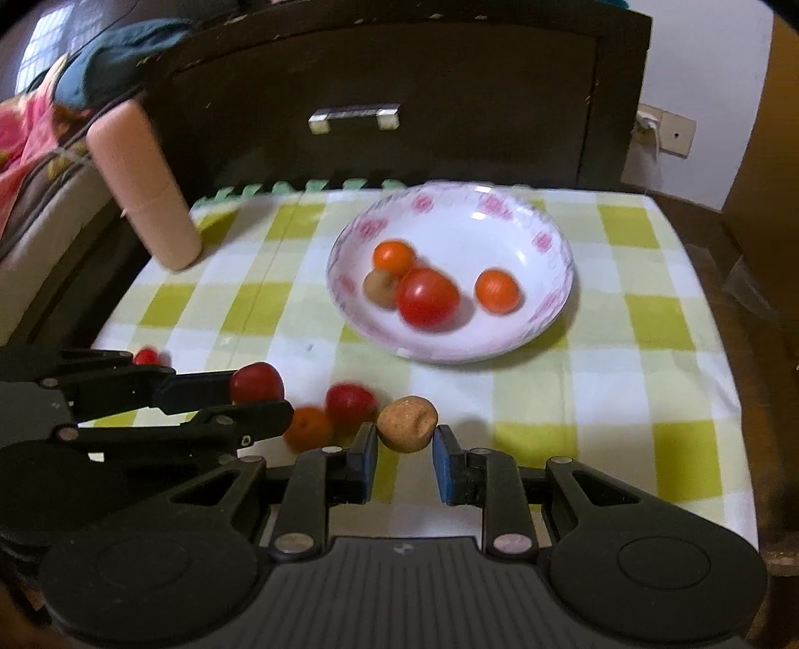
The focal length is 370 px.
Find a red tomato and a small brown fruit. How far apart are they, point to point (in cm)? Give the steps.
Red tomato: pixel (428, 298), depth: about 23.4 cm
Small brown fruit: pixel (409, 420), depth: about 13.9 cm
Gap in the image plane: about 6.0 cm
Depth gap = 23.4 - 13.9 = 9.5 cm
Straight-line distance = sqrt(gap in the image plane^2 + depth gap^2) = sqrt(6.0^2 + 9.5^2) = 11.2 cm
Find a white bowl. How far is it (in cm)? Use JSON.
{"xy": [464, 228], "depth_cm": 31.0}
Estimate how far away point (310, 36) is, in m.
0.249
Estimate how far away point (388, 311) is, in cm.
27.1
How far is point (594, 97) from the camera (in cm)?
24.7
